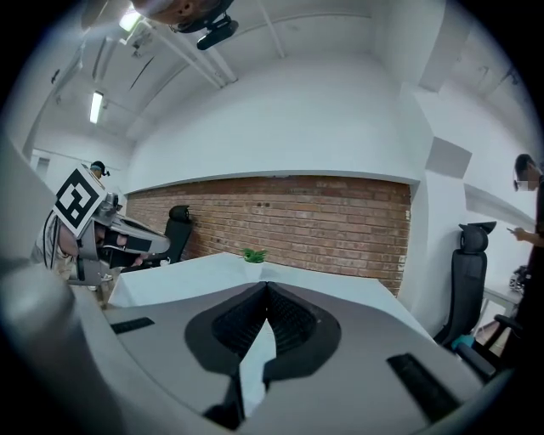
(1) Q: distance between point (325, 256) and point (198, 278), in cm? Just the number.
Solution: 77.6
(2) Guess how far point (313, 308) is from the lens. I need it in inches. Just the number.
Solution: 2.5
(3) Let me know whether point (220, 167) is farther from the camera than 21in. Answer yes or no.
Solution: Yes.
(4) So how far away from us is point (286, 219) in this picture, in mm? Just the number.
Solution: 940
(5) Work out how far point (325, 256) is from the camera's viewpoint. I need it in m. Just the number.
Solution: 0.823
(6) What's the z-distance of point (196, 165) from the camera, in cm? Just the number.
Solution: 115.0
